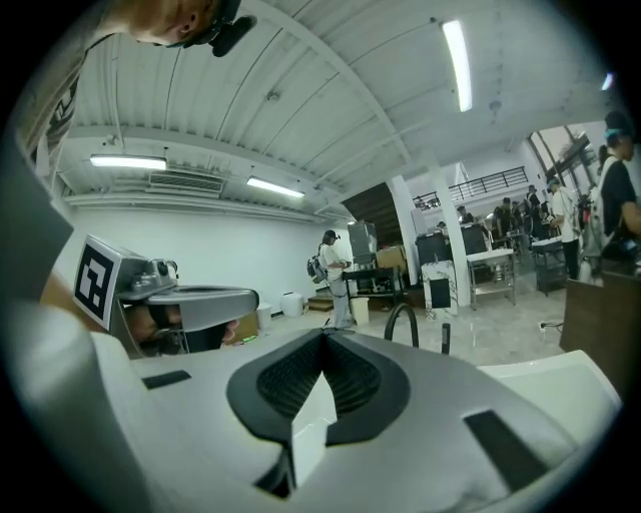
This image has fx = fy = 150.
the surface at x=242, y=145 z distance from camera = 6 ft
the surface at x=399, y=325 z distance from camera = 7 ft
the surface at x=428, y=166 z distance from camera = 7 ft
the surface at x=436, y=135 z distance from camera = 6 ft
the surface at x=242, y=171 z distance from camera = 8 ft
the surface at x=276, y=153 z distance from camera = 7 ft
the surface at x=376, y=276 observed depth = 8 ft
